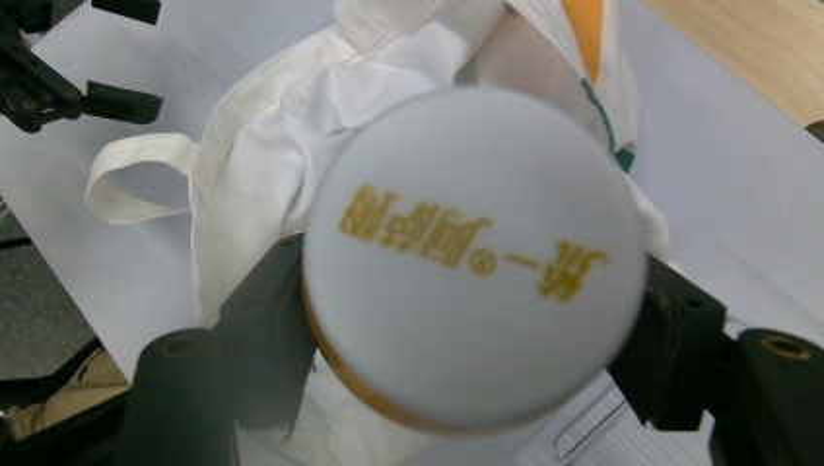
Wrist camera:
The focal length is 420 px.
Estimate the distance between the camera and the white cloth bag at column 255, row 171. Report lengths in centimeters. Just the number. 28.1
